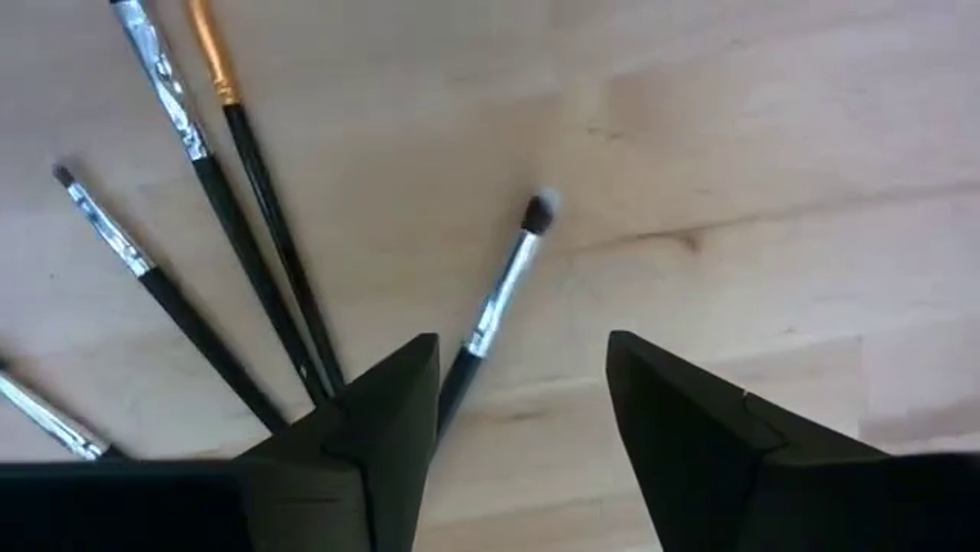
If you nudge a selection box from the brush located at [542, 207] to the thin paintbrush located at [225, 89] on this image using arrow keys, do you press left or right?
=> left
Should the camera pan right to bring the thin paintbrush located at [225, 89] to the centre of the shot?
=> no
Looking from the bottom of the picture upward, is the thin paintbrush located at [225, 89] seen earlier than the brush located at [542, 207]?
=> no
